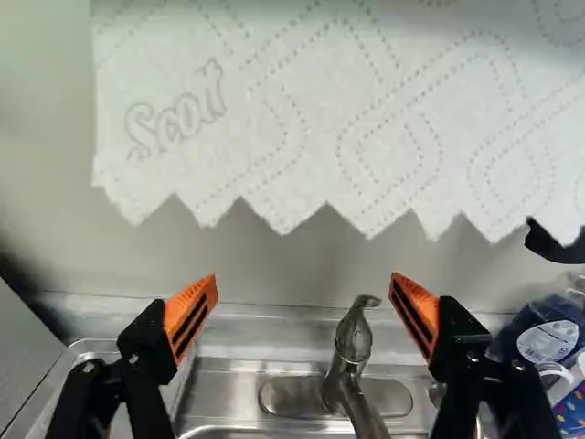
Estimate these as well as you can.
Input: Of the two, pixel (510, 259) and pixel (457, 129), which one is farther back? Tell me briefly.
Output: Given pixel (510, 259) and pixel (457, 129), the farther one from the lens is pixel (510, 259).
Input: Check whether the distance from the camera to pixel (445, 292) is below 7 inches.
Output: no
Input: please estimate depth for pixel (78, 231)
Tell me briefly.
Output: Looking through the camera, pixel (78, 231) is about 12.5 inches away.
Input: Pixel (267, 373) is less than 6 inches from camera, true?
Output: no
Input: How much is the distance from pixel (457, 129) to pixel (445, 292)? Tell me briefly.
Output: Measured in 3D, the distance from pixel (457, 129) to pixel (445, 292) is 16.6 inches.
Input: Let me know the depth of pixel (403, 263). Tell me briefly.
Output: From the lens, pixel (403, 263) is about 13.8 inches away.
Input: Checking: how far is pixel (249, 333) from pixel (267, 373)? Tell me briefly.
Output: Taking depth into account, pixel (249, 333) and pixel (267, 373) are 3.0 inches apart.
